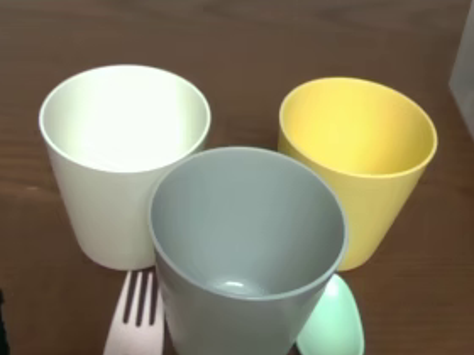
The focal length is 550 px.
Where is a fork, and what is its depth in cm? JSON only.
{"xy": [134, 337], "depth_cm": 25.1}
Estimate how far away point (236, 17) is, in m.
0.51
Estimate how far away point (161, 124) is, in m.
0.29
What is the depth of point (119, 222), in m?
0.25
